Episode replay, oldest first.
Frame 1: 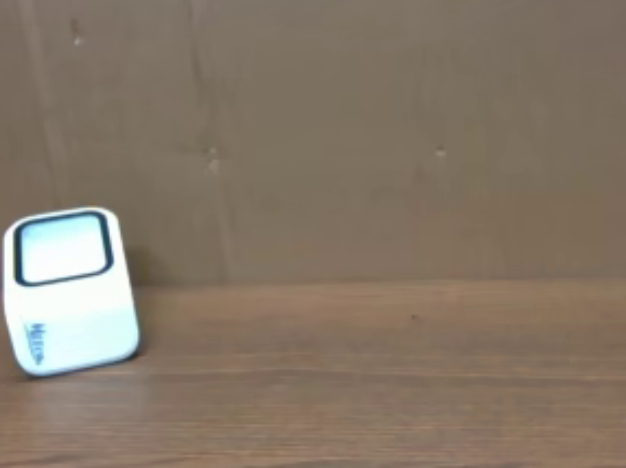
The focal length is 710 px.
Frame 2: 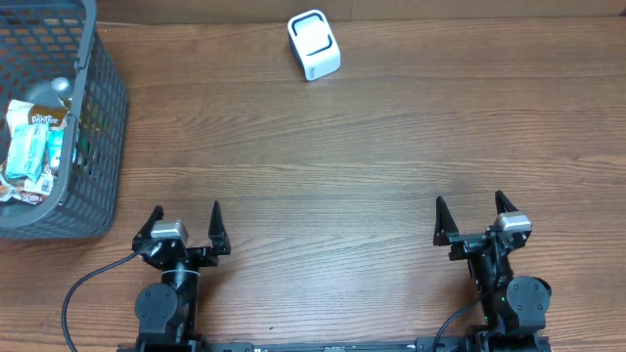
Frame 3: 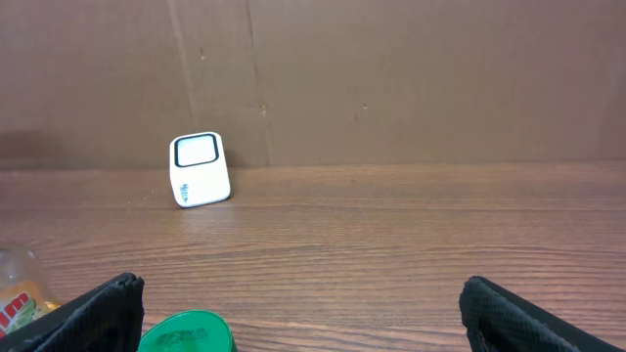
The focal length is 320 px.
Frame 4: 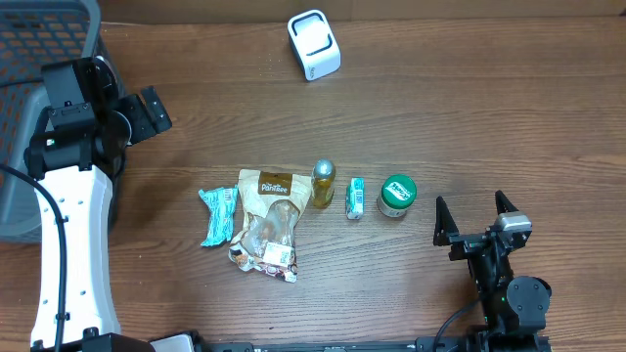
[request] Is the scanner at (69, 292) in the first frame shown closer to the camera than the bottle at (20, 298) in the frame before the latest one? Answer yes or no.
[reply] no
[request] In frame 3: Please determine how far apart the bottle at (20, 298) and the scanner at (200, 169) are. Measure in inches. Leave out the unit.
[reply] 12
